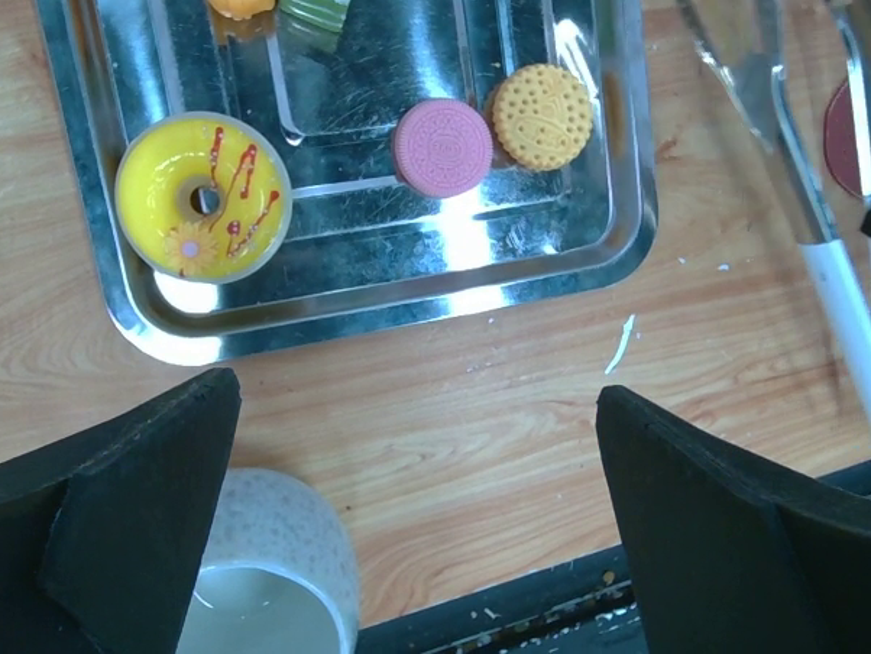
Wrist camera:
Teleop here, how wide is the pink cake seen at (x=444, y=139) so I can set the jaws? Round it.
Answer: About 2 inches, judging by the image.
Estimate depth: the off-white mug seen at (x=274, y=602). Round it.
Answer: Close to 11 inches.
